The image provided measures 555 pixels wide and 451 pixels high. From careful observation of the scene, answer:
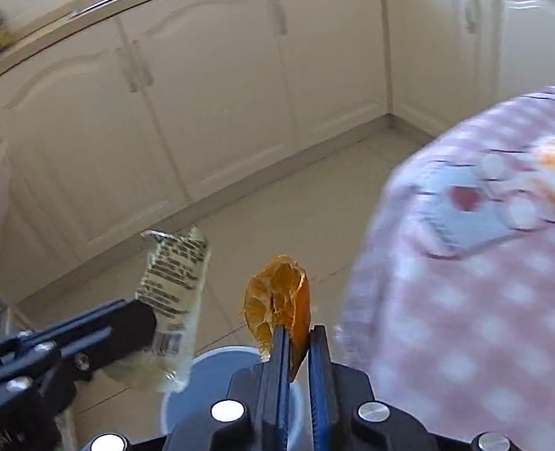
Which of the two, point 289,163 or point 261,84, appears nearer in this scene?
point 261,84

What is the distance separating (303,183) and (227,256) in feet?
1.263

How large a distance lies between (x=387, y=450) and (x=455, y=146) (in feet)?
0.724

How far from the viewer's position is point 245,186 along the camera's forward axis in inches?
53.08

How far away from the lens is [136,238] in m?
1.242

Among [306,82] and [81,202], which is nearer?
[81,202]

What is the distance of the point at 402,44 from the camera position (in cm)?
119.8

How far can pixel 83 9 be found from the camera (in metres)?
0.961

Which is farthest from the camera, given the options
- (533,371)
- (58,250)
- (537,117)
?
(58,250)

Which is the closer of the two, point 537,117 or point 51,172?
point 537,117

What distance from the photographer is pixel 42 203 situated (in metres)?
0.998

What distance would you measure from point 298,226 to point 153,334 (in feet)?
3.553

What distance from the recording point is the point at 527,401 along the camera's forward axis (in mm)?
113

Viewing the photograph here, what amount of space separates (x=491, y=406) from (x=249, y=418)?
0.325 feet

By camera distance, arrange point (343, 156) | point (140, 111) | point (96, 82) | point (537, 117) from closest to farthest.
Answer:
point (537, 117), point (96, 82), point (140, 111), point (343, 156)

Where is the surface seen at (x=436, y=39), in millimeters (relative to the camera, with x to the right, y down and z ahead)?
(494, -594, 1051)

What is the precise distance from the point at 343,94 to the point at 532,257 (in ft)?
4.113

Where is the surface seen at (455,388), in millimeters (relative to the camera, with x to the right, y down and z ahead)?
(67, 61, 126)

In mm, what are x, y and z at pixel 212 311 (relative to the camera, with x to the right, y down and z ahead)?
(-184, 237, 1052)

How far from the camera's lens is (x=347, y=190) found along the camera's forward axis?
1297 millimetres

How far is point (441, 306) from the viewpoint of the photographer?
0.153m

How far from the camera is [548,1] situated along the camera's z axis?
2.077 feet

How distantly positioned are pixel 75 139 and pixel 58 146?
0.053 metres
